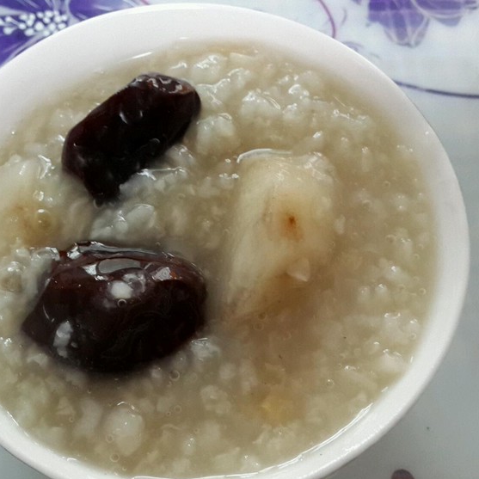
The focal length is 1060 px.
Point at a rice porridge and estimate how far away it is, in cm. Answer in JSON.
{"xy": [254, 248], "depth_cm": 20.5}
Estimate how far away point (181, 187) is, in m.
0.217
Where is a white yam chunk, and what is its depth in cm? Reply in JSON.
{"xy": [279, 228], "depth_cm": 20.2}
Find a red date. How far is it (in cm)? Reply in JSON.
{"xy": [116, 307], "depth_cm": 19.5}
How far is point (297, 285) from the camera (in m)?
0.210
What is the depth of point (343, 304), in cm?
21.1
